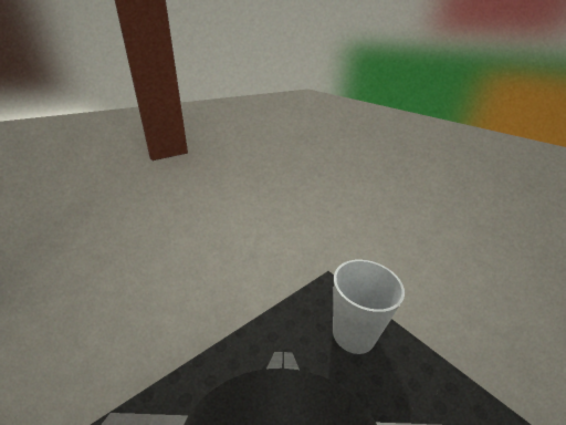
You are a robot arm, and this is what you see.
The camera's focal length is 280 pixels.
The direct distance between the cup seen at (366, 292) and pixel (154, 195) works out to 6.1 ft.
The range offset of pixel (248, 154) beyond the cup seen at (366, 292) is 7.5 ft.
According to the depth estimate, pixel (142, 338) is 3.5 ft from the camera.
